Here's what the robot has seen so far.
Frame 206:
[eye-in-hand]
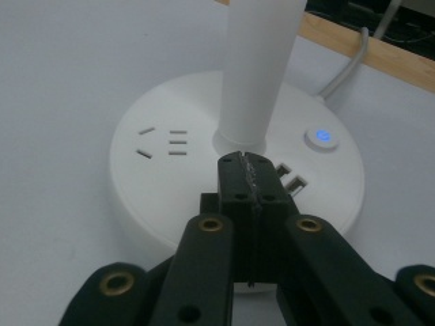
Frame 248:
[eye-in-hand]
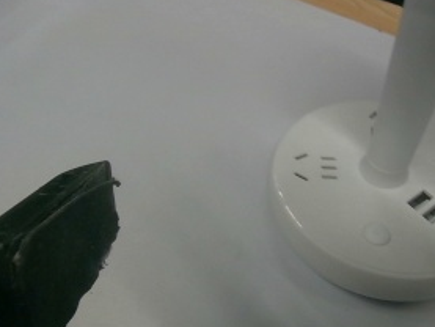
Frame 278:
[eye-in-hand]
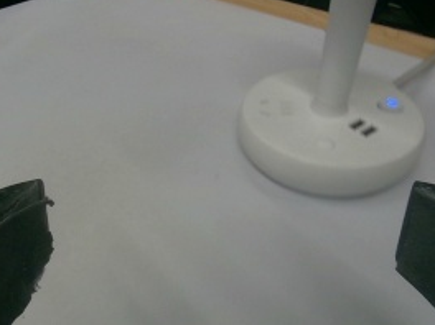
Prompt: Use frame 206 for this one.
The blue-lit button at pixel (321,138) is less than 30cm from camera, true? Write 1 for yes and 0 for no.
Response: 1

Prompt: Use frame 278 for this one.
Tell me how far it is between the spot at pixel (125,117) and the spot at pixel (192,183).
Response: Around 9.6cm, point to point.

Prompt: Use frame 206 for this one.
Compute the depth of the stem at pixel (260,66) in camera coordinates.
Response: About 9.7cm.

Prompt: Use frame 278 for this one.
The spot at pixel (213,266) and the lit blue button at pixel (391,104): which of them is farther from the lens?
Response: The lit blue button at pixel (391,104) is the farther one.

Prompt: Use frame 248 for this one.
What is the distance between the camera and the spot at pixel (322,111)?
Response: Looks like 20.5cm.

